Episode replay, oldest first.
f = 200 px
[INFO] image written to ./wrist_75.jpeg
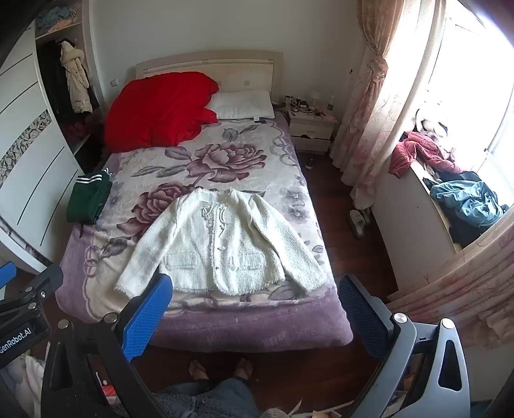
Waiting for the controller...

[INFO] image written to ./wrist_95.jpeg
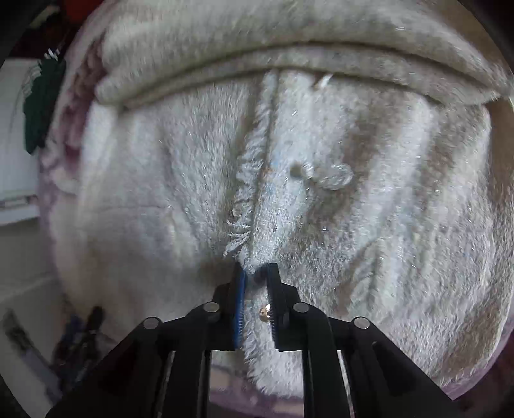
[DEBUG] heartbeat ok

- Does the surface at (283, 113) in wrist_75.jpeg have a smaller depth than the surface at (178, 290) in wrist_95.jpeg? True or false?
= false
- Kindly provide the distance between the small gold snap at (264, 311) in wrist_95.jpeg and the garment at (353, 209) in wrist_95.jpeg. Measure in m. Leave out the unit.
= 0.08
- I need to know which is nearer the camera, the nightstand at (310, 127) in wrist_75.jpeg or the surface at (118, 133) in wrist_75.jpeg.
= surface at (118, 133) in wrist_75.jpeg
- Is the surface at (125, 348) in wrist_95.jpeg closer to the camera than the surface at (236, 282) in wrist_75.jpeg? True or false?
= true
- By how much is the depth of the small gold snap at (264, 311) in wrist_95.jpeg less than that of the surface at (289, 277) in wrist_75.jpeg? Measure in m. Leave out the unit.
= 0.70
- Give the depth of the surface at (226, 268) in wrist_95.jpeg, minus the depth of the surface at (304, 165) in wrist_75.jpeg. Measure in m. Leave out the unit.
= -1.75
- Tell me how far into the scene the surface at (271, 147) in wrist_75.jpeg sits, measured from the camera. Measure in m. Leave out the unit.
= 1.32
